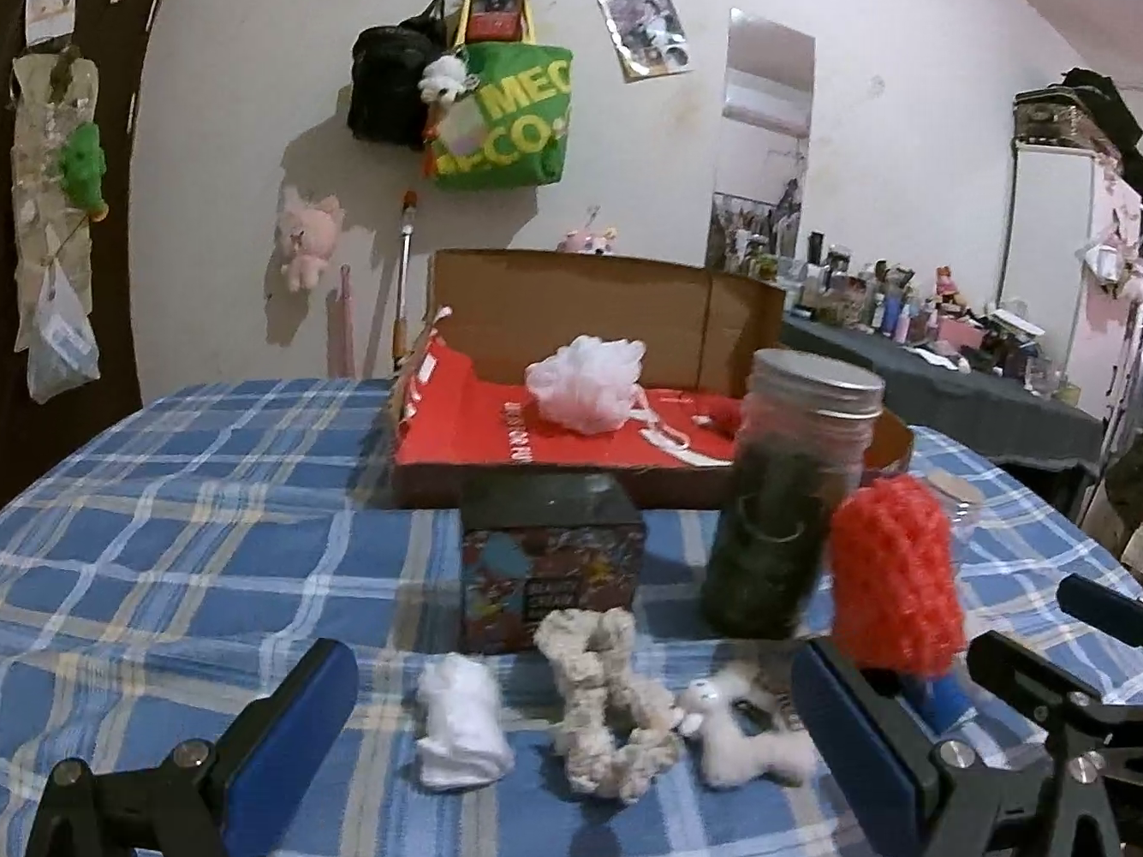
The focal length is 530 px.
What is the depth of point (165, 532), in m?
0.25
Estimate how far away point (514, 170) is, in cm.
103.8
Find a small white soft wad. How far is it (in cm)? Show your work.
Pixel: (587, 390)
Edges: (526, 381), (640, 388)
Size in pixels = √((640 − 526)² + (388 − 381)²) = 114 px
Physical size ≈ 9.0 cm
Depth = focal length × physical size / size in pixels = 530 × 9.0 / 114 = 41.8 cm
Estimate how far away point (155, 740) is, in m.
0.13
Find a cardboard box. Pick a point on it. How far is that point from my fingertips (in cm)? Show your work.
Where the fingertips would meet: at (570, 629), depth ≈ 13.1 cm
Cardboard box: at (544, 541), depth ≈ 18.5 cm
Ahead = object depth − fingertip depth = 18.5 − 13.1 = 5.4 cm
Right of the fingertips ≈ -0.9 cm
Down from the fingertips ≈ -1.8 cm
Straight-line distance = √(ahead² + right² + down²) = √(5.4² + (-0.9)² + (-1.8)²) = 5.8 cm
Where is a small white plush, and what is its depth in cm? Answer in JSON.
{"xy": [735, 758], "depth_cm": 16.2}
